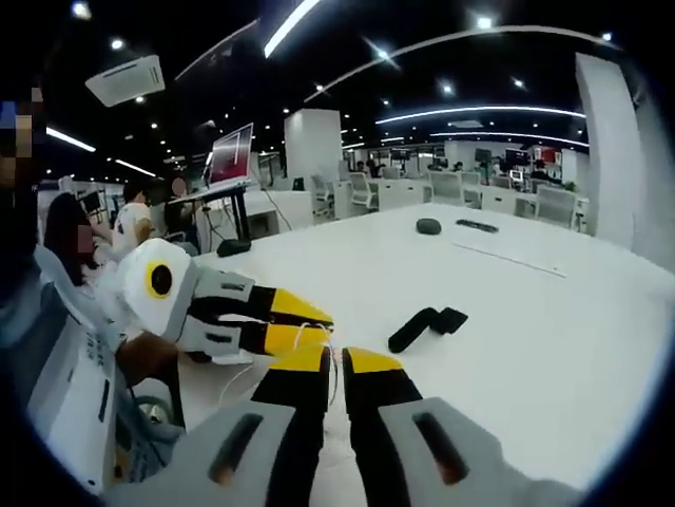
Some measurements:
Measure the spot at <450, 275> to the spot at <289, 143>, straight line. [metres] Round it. 5.06 m
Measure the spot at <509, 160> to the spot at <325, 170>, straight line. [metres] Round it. 4.09 m
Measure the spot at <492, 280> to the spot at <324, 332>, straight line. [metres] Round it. 0.32 m
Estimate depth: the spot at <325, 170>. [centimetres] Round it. 447 cm
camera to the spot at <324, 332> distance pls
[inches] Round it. 6 in
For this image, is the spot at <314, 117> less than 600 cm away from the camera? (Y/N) Y
